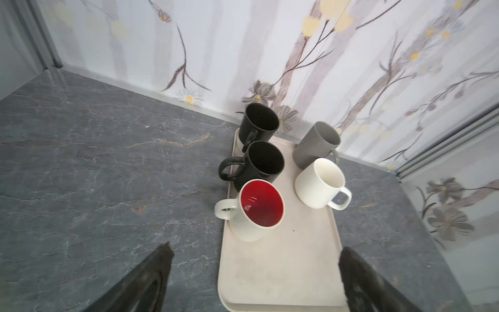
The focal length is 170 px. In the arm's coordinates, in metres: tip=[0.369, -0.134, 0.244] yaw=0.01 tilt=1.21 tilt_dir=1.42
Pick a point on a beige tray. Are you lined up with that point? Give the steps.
Beige tray: pixel (279, 273)
Going straight down, the gripper lands at: (191, 293)
Error right in the picture ≈ 0.149 m
Error up in the picture ≈ 0.030 m
Picture right, in the arm's axes = (cos(yaw), sin(yaw)) = (cos(0.01), sin(0.01)) = (1.000, 0.010)
Picture up, in the arm's axes = (-sin(yaw), cos(yaw)) = (-0.010, 1.000)
Move = error right × picture right + error up × picture up = 0.149 × (1.000, 0.010) + 0.030 × (-0.010, 1.000) = (0.149, 0.031) m
Goal = tip + move = (0.369, -0.134) + (0.149, 0.031) = (0.518, -0.103) m
Distance to move = √(0.149² + 0.031²) = 0.152 m
Lined up (within 0.02 m)? 0.152 ≥ 0.02, so no
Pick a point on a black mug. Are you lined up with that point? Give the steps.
Black mug: pixel (269, 165)
Going straight down, the gripper lands at: (191, 293)
Error right in the picture ≈ 0.109 m
Error up in the picture ≈ 0.206 m
Picture right, in the arm's axes = (cos(yaw), sin(yaw)) = (cos(0.01), sin(0.01)) = (1.000, 0.010)
Picture up, in the arm's axes = (-sin(yaw), cos(yaw)) = (-0.010, 1.000)
Move = error right × picture right + error up × picture up = 0.109 × (1.000, 0.010) + 0.206 × (-0.010, 1.000) = (0.107, 0.207) m
Goal = tip + move = (0.369, -0.134) + (0.107, 0.207) = (0.476, 0.073) m
Distance to move = √(0.107² + 0.207²) = 0.233 m
Lined up (within 0.02 m)? 0.233 ≥ 0.02, so no
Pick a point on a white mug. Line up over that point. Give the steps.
White mug: pixel (319, 182)
Going straight down, the gripper lands at: (191, 293)
Error right in the picture ≈ 0.217 m
Error up in the picture ≈ 0.178 m
Picture right, in the arm's axes = (cos(yaw), sin(yaw)) = (cos(0.01), sin(0.01)) = (1.000, 0.010)
Picture up, in the arm's axes = (-sin(yaw), cos(yaw)) = (-0.010, 1.000)
Move = error right × picture right + error up × picture up = 0.217 × (1.000, 0.010) + 0.178 × (-0.010, 1.000) = (0.215, 0.180) m
Goal = tip + move = (0.369, -0.134) + (0.215, 0.180) = (0.584, 0.046) m
Distance to move = √(0.215² + 0.180²) = 0.280 m
Lined up before the move (within 0.02 m)? 0.280 ≥ 0.02, so no
